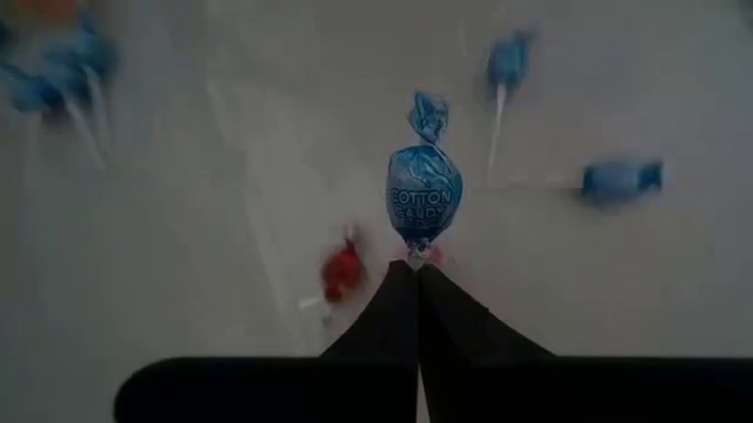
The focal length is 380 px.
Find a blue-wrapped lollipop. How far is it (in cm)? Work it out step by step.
Pixel: (425, 181)
Opposite edges: (389, 171), (459, 174)
Span in pixels = √((459 − 389)² + (174 − 171)²) = 70 px
Real span ≈ 1.9 cm
Depth = focal length × real span / span in pixels = 380 × 1.9 / 70 = 10.3 cm
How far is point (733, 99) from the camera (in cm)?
19.2
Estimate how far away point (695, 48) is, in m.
0.200
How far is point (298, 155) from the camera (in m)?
0.210
